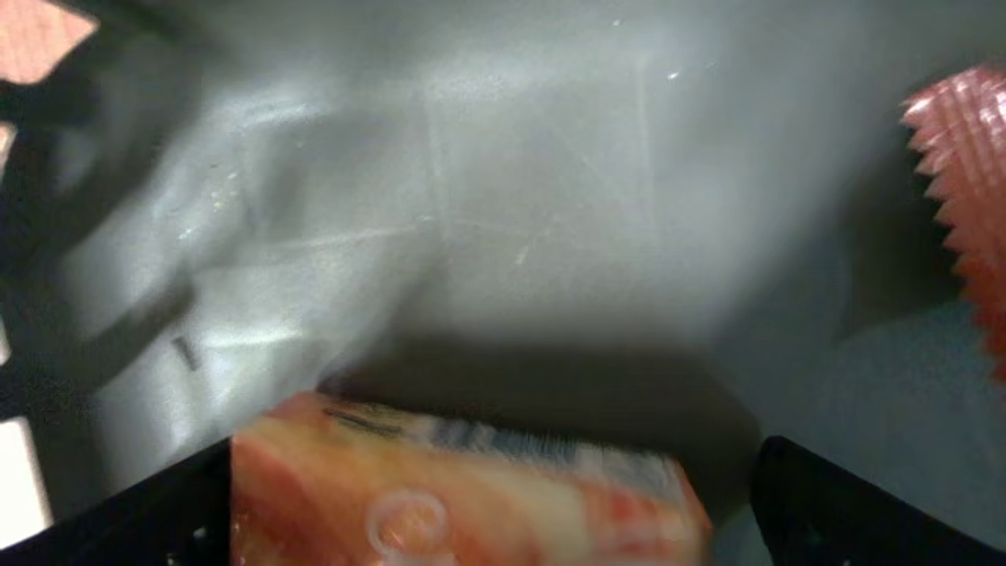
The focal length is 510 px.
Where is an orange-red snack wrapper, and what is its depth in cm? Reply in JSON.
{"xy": [374, 485], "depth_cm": 7.3}
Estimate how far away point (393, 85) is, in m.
0.09
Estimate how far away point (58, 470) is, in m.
0.10
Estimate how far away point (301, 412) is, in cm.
8.9
